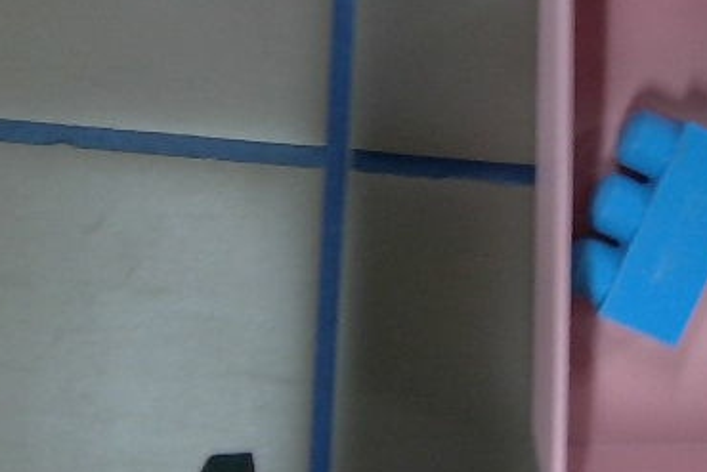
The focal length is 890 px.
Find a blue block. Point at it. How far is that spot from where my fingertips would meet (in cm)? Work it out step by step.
Where the fingertips would meet: pixel (532, 466), depth ≈ 16.0 cm
Blue block: pixel (664, 216), depth ≈ 38.6 cm
Ahead = object depth − fingertip depth = 38.6 − 16.0 = 22.6 cm
Right of the fingertips ≈ 7.5 cm
Down from the fingertips ≈ -2.8 cm
Straight-line distance = √(ahead² + right² + down²) = √(22.6² + 7.5² + (-2.8)²) = 24.0 cm
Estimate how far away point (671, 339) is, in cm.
39.2
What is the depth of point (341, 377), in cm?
41.8
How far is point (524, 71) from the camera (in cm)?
40.9
